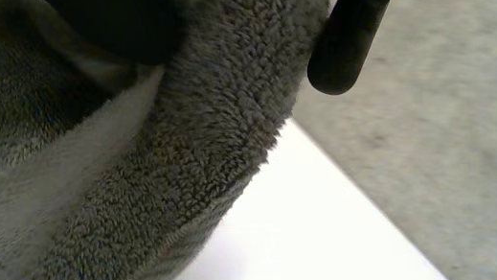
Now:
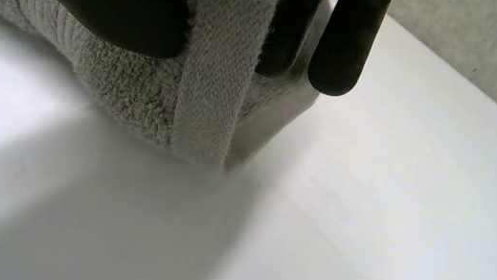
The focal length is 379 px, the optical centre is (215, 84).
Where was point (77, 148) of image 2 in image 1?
out of view
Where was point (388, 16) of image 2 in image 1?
[356, 188]
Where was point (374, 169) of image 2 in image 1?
out of view
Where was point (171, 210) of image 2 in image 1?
out of view
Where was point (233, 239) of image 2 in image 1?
out of view
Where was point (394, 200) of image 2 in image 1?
out of view
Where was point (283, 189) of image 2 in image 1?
out of view
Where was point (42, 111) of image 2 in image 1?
out of view
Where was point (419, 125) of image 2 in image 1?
out of view
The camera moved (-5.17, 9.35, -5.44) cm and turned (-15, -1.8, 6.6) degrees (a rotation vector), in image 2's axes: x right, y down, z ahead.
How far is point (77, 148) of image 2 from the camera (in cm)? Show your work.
Match in image 1: out of view, so can't triangulate
Depth by eye ~ 15.0 cm
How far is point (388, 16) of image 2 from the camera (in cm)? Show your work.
Match in image 1: (356, 188)
Lens distortion: small
Without the rotation = (356, 188) rotated by (15, 1.8, -6.6) degrees = (370, 70)
Parallax in y = 70 - 16 = 54 px
Pixels from centre = 70 - 84 = -14 px
Depth = (focal length * move down - pixels from centre * move ahead) / parallax = (379 * 9.35 - (-14) * (-5.44)) / 54 = (3543.65 - 76.16) / 54 = 3467.49 / 54 = 64.2 cm
